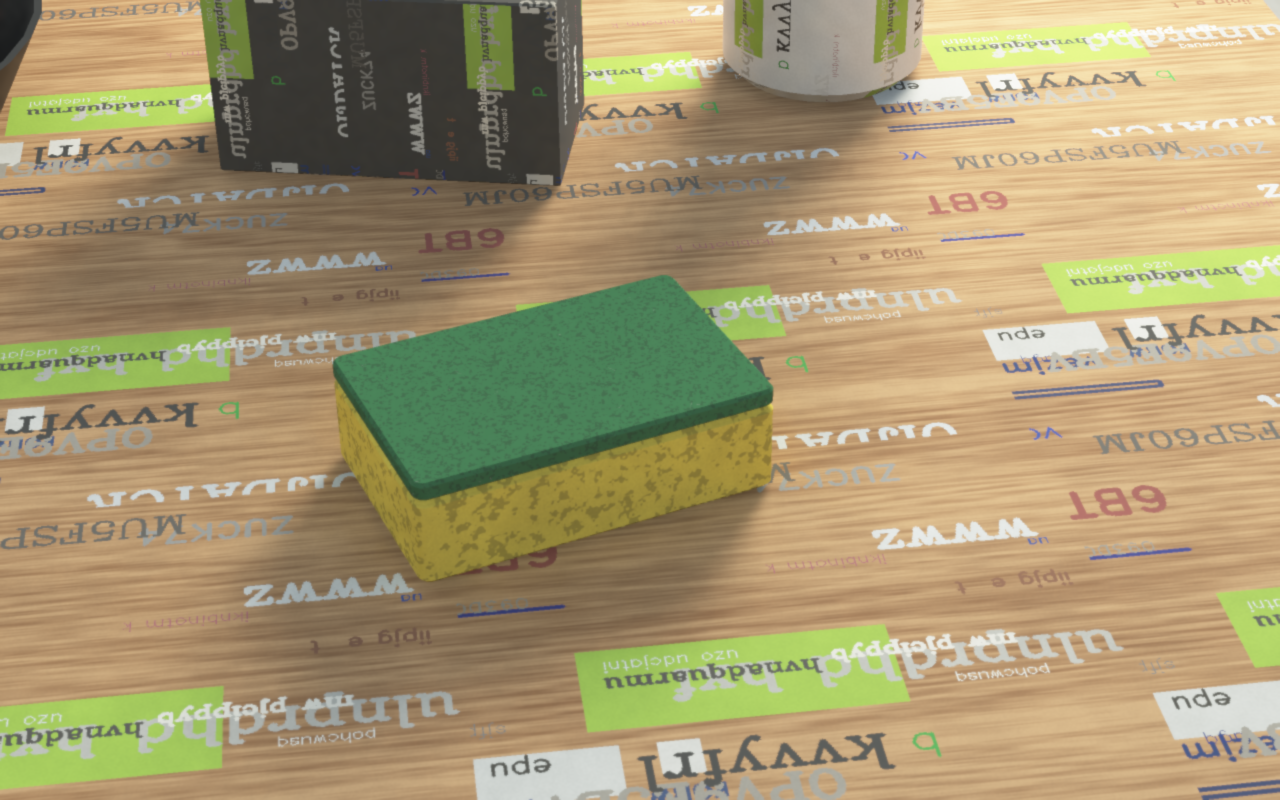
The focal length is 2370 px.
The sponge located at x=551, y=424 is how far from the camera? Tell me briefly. The camera is 26.6 in from the sponge located at x=551, y=424.
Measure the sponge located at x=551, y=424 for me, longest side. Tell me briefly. Around 4.9 in, longest side.
